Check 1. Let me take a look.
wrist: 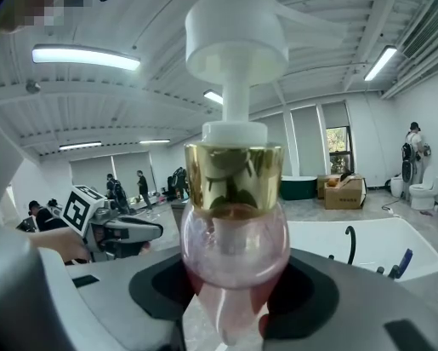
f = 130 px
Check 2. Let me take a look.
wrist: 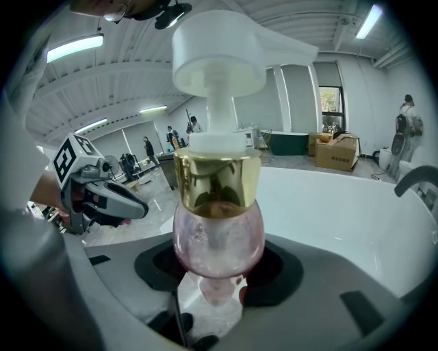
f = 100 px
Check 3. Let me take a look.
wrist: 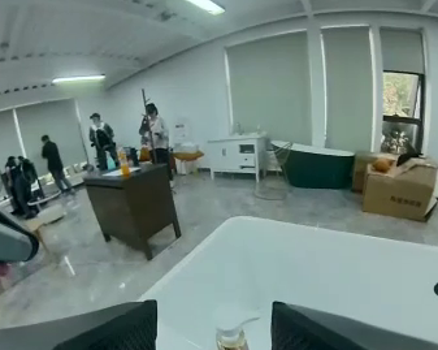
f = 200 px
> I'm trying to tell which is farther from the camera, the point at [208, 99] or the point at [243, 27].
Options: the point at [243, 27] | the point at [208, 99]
the point at [208, 99]
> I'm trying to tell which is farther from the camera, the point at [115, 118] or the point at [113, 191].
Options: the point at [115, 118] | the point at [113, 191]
the point at [115, 118]
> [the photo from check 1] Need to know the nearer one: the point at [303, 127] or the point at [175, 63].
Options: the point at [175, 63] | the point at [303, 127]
the point at [175, 63]
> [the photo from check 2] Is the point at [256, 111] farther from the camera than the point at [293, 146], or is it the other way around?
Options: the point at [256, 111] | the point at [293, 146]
the point at [256, 111]
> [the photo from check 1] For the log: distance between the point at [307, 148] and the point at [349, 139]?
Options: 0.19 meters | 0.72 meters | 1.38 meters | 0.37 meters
1.38 meters
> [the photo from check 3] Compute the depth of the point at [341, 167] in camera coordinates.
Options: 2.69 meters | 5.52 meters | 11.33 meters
2.69 meters
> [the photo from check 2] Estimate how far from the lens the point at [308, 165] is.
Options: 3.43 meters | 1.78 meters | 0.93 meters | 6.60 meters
1.78 meters
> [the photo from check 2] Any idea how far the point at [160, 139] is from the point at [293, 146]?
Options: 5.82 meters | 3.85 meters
5.82 meters
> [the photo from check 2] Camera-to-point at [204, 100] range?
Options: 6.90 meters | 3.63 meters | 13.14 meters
3.63 meters
